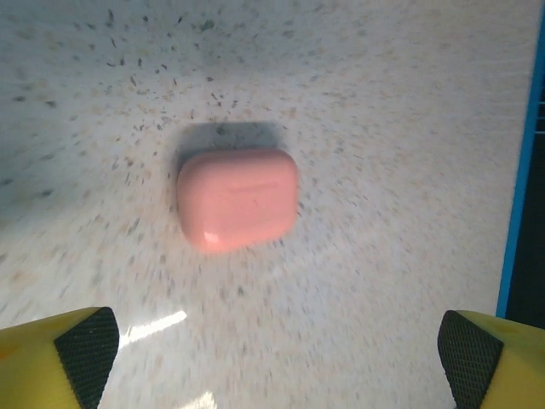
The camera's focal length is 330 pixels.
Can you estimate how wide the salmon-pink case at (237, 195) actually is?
5.5 centimetres.
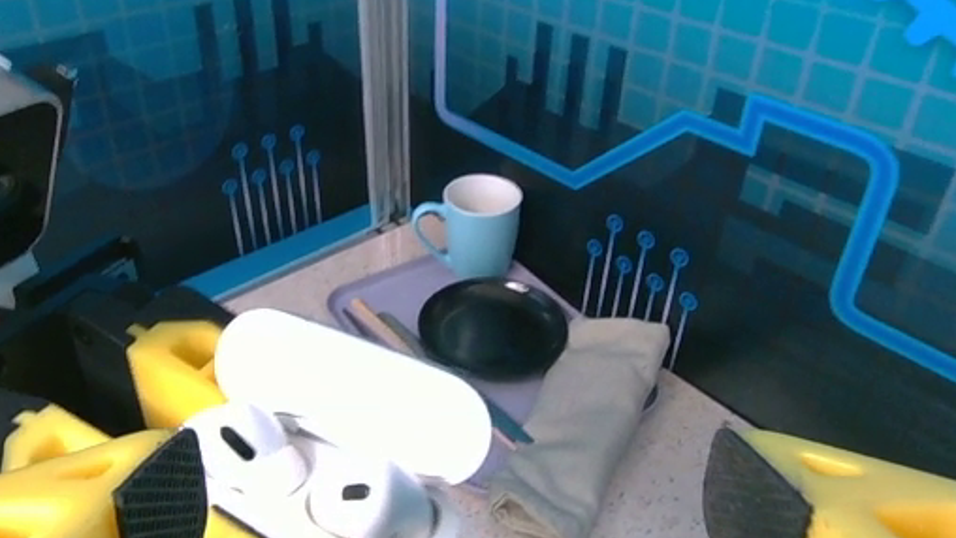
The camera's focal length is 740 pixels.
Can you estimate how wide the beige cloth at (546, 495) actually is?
8.5 centimetres.
